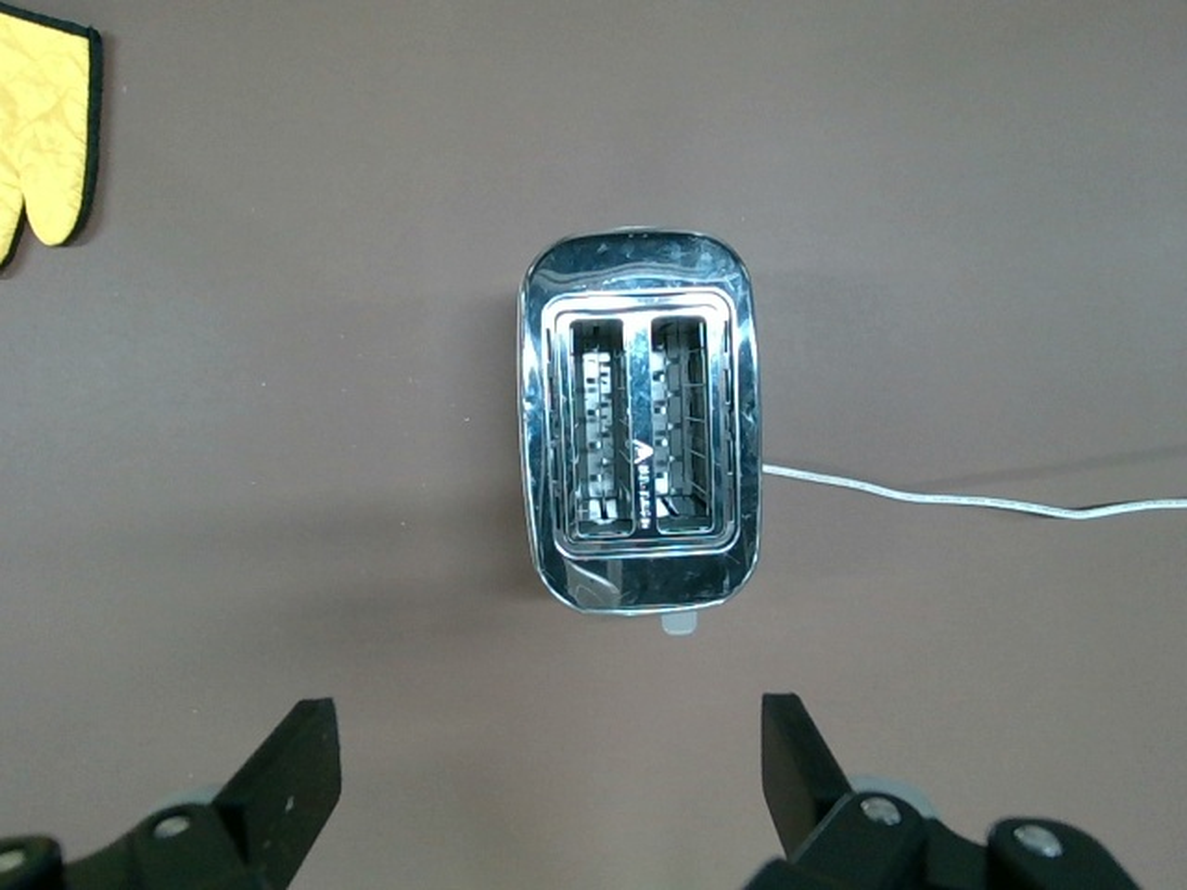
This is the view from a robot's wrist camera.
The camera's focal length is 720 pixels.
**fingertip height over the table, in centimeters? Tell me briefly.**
The fingertips are 48.0 centimeters off the table.

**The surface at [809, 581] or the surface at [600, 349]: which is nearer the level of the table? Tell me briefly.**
The one that's lower is the surface at [809, 581].

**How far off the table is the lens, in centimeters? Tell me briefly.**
The camera is 63.9 centimeters above the table.

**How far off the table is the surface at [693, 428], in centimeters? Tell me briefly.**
Measured up from the table, the surface at [693, 428] is at 13.7 centimeters.

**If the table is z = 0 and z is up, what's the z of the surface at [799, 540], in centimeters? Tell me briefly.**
The surface at [799, 540] is 0.0 centimeters above the table.

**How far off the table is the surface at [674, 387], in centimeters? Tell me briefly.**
Measured up from the table, the surface at [674, 387] is at 12.9 centimeters.

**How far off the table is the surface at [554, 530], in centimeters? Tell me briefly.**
Relative to the table, the height of the surface at [554, 530] is 18.0 centimeters.

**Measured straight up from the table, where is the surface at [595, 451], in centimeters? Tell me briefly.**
Measured up from the table, the surface at [595, 451] is at 13.8 centimeters.

